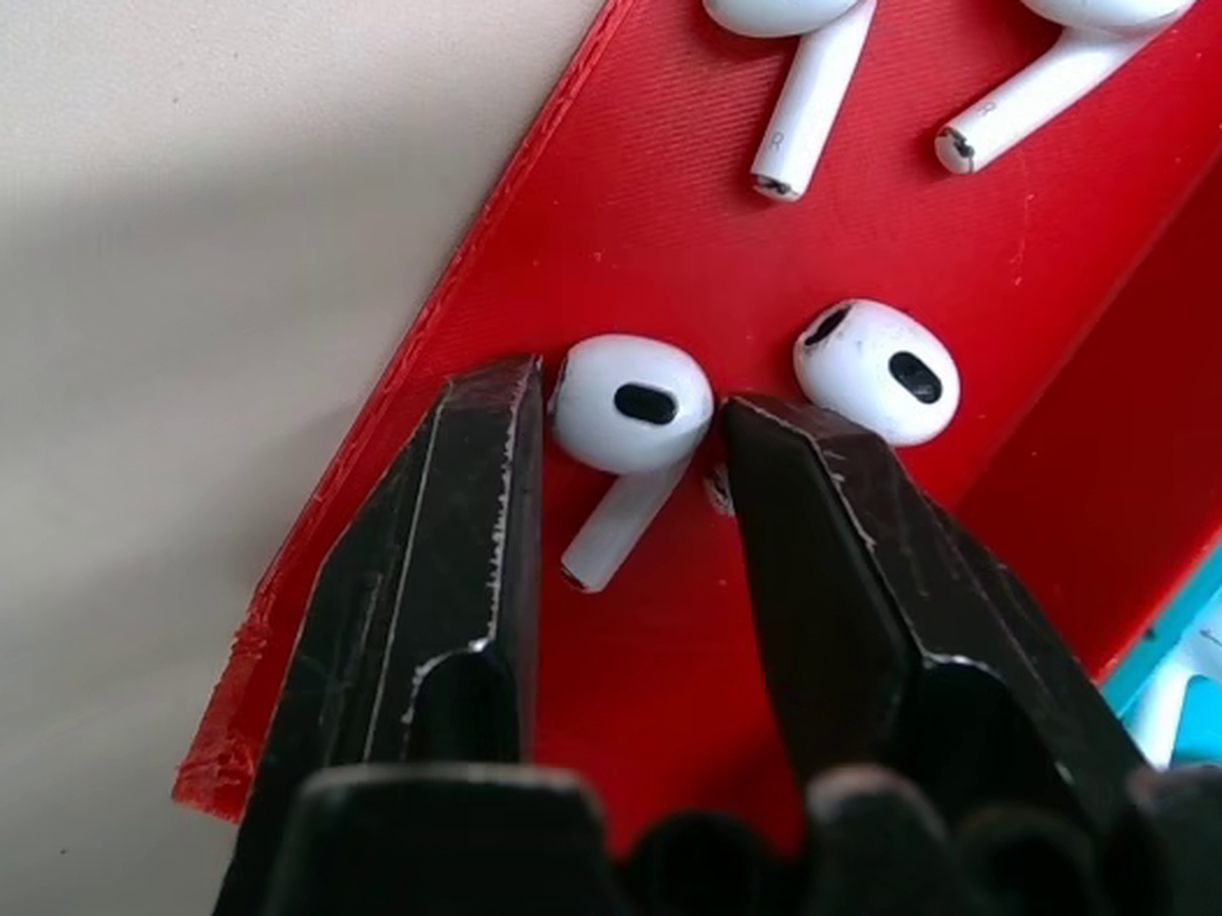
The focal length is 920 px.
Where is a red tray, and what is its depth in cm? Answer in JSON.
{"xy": [532, 242], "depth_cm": 9.9}
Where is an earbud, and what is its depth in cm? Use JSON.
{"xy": [905, 374], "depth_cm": 9.7}
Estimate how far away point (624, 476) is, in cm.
10.5
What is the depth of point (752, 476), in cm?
9.2
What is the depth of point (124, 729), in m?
0.11
